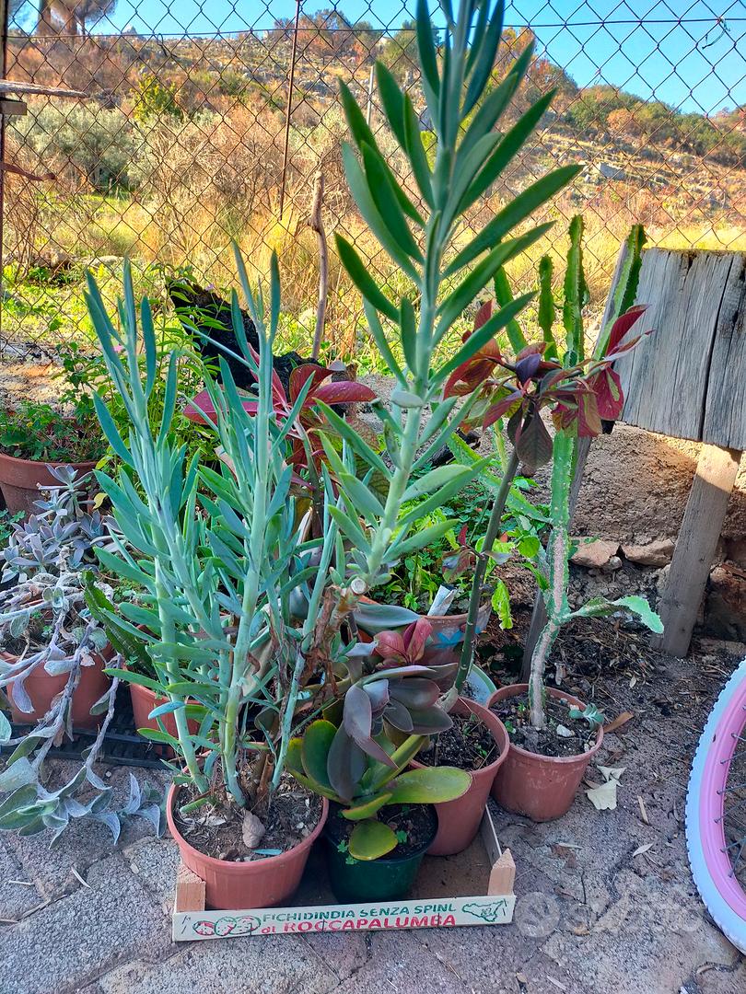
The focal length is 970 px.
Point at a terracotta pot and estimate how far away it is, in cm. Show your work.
Location: (246, 876)
Opposite edges: (182, 860), (301, 873)
Size in pixels = sqrt((301 - 182)^2 + (873 - 860)^2) = 120 px
Real size ≈ 10.9 cm
Depth = focal length * real size / size in pixels = 970 * 10.9 / 120 = 88.1 cm
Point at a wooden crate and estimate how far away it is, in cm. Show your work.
Location: (355, 915)
Opposite edges: (175, 923), (512, 891)
Size in pixels = sqrt((512 - 175)^2 + (923 - 891)^2) = 339 px
Real size ≈ 31.6 cm
Depth = focal length * real size / size in pixels = 970 * 31.6 / 339 = 90.4 cm
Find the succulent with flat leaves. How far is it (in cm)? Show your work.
Location: (369, 772)
Opposite edges: (306, 733), (450, 800)
Size in pixels = sqrt((450 - 306)^2 + (800 - 733)^2) = 159 px
Real size ≈ 14.4 cm
Depth = focal length * real size / size in pixels = 970 * 14.4 / 159 = 87.8 cm
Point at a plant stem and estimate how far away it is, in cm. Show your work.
Location: (555, 571)
Opposite edges: (537, 725), (567, 433)
Size in pixels = sqrt((567 - 537)^2 + (725 - 433)^2) = 294 px
Real size ≈ 31.0 cm
Depth = focal length * real size / size in pixels = 970 * 31.0 / 294 = 102.3 cm
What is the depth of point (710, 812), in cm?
102.8
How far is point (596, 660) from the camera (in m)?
1.308
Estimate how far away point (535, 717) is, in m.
1.066
